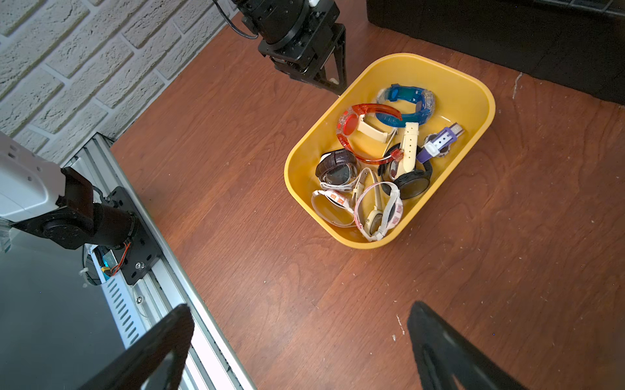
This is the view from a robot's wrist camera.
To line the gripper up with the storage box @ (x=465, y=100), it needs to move 20 cm right.
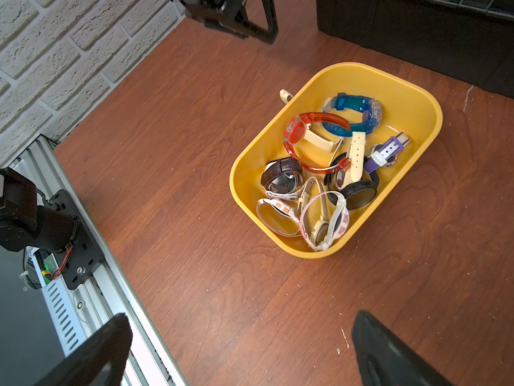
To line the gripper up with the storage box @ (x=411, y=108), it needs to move 21 cm right.
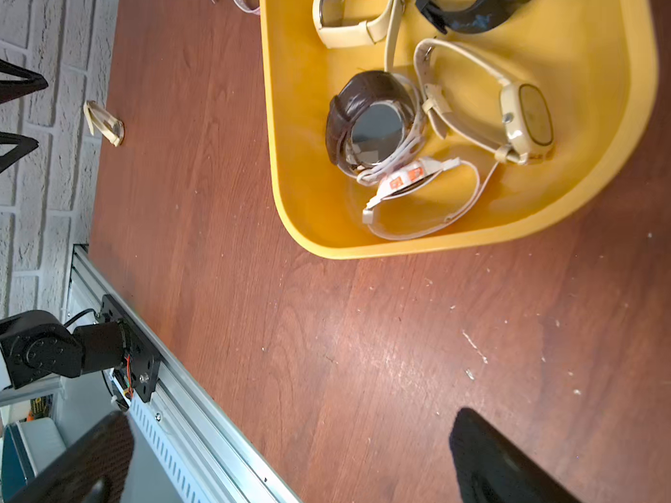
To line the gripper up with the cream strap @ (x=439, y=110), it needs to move 8 cm right.
